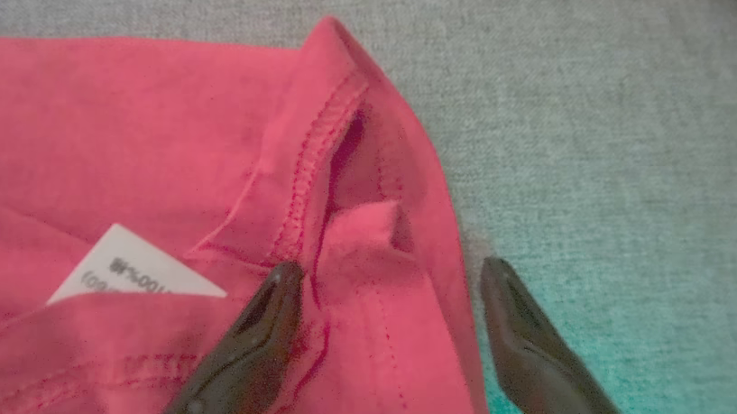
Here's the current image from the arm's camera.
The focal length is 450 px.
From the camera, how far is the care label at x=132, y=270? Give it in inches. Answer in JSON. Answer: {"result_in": 3.7}
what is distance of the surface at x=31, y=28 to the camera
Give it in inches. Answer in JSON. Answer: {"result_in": 5.1}
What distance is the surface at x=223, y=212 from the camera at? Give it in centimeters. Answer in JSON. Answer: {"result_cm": 10.3}
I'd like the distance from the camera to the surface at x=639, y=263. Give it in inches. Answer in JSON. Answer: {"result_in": 3.9}
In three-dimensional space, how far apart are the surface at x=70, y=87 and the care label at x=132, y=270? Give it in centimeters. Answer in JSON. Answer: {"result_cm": 5.7}
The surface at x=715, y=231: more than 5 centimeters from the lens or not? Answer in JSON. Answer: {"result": true}
